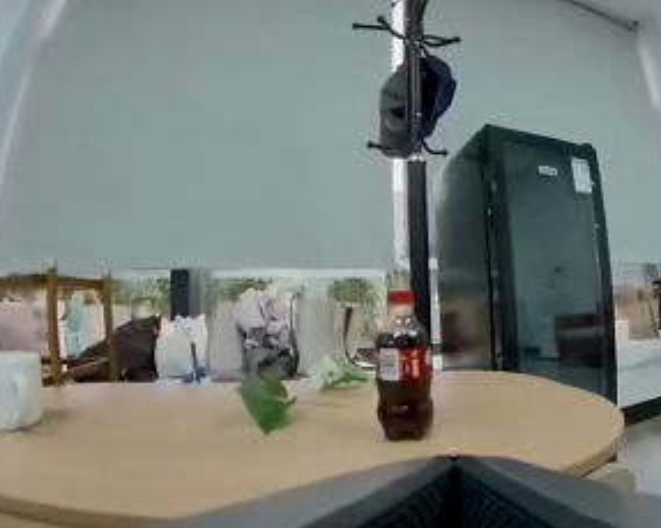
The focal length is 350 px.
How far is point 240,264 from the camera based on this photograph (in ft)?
4.479

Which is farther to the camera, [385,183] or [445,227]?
[385,183]

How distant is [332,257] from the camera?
137.1cm

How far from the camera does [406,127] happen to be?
92.7 centimetres

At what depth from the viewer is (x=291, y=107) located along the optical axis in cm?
145.7

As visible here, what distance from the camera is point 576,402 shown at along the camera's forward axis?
0.365 metres

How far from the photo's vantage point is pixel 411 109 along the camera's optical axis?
0.889 metres

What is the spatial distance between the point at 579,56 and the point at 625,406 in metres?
2.017

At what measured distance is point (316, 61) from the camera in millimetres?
1492

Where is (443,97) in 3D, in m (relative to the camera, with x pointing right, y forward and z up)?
(0.279, 0.870, 0.458)

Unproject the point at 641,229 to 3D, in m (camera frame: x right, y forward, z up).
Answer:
(1.676, 1.410, 0.231)

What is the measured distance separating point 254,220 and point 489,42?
4.771ft

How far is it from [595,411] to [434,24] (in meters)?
1.862

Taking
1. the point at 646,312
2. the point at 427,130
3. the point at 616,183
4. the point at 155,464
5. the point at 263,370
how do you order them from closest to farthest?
the point at 155,464
the point at 427,130
the point at 263,370
the point at 646,312
the point at 616,183

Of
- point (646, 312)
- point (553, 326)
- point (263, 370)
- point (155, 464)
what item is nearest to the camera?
point (155, 464)

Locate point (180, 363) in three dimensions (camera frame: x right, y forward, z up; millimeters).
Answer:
(-490, 1135, -305)

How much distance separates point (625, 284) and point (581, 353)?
46.05 inches

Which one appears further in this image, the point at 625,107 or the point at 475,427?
the point at 625,107

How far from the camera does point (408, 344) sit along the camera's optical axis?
0.344 m

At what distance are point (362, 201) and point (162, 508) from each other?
127.0 cm

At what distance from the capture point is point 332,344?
113.8 cm

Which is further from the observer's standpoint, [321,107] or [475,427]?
[321,107]

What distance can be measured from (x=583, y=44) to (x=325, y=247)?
2.002m
